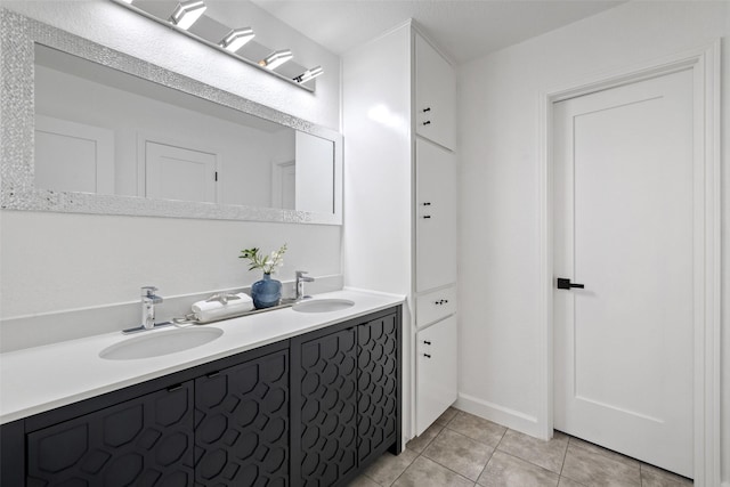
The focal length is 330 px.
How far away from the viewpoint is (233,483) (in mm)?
1100

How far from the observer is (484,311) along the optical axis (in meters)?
2.27

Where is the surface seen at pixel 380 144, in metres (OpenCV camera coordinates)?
(0.09, -0.60, 2.00)

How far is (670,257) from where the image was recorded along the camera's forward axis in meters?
1.71

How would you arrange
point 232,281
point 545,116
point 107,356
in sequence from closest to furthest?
point 107,356
point 232,281
point 545,116

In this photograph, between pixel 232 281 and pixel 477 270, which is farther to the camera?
pixel 477 270

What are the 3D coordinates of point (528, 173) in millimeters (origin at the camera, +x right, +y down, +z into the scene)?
(1021, -434, 2072)

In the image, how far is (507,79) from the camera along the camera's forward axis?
2166 millimetres

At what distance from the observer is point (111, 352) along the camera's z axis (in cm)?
117

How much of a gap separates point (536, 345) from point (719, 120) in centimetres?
142

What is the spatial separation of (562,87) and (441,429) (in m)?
2.23

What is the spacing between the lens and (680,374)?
1697 millimetres

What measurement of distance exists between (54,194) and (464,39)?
2.23 meters

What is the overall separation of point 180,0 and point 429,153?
1.41 metres

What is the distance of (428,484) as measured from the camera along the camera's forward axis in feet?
5.43

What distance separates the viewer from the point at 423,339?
6.53 ft

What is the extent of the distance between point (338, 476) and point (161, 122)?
5.73 feet

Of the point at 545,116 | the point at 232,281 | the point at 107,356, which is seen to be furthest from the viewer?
the point at 545,116

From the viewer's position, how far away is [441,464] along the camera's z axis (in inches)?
71.0

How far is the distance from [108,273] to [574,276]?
7.81ft

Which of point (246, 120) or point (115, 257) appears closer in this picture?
point (115, 257)

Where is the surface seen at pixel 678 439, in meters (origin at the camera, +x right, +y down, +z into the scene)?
(1.61, 1.01, 1.71)

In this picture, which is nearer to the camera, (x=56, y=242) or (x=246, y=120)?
(x=56, y=242)
